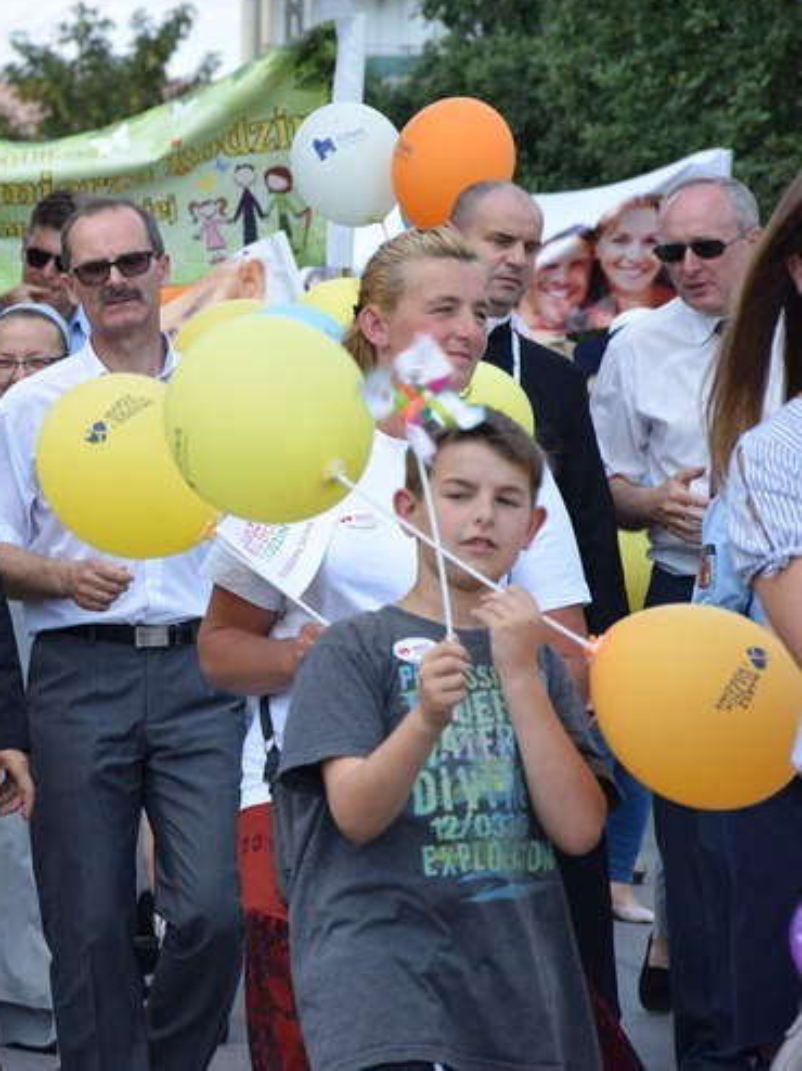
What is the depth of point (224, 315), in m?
12.510
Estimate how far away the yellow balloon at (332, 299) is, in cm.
1236.4
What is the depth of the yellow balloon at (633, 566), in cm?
1428.8
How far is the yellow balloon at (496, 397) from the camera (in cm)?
971.1
